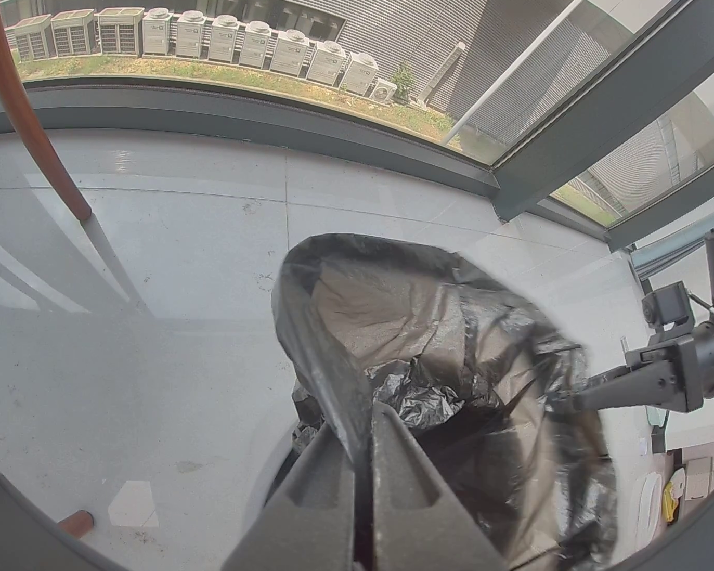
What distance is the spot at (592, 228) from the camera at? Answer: 1187 mm
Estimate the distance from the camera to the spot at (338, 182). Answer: 512 mm
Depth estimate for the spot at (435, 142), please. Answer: 623 mm
